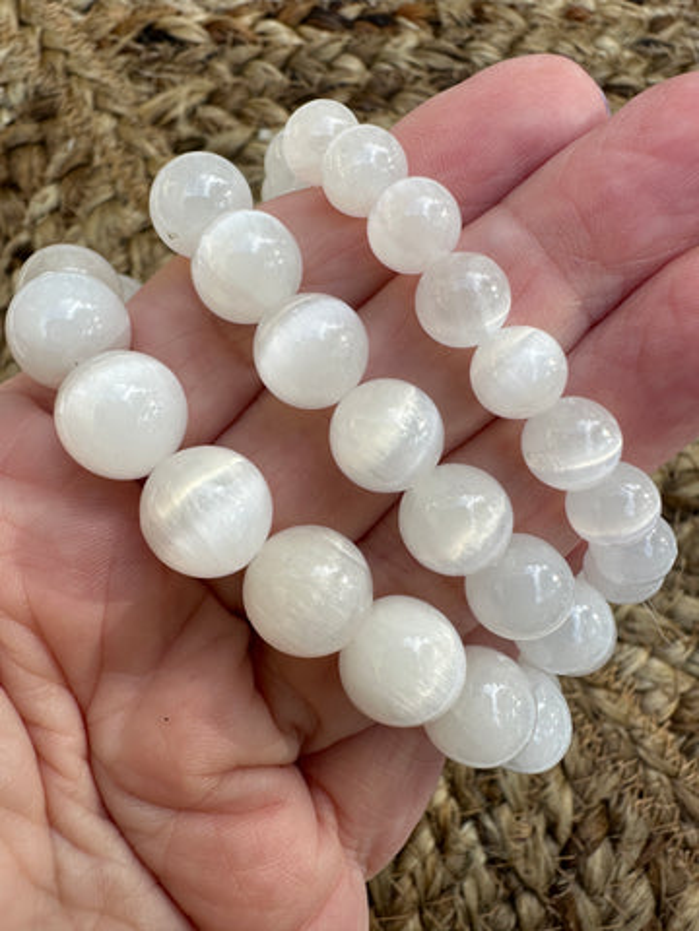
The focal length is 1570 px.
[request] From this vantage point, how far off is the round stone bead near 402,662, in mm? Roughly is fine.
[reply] 144 millimetres
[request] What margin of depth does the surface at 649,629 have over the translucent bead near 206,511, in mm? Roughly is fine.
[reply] 41 millimetres
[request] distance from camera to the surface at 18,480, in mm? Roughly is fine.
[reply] 149 millimetres
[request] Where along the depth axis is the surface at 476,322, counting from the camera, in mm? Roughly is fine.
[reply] 153 millimetres
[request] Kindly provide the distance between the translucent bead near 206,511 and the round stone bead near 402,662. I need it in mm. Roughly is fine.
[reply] 23 millimetres
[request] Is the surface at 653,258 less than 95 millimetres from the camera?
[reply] No
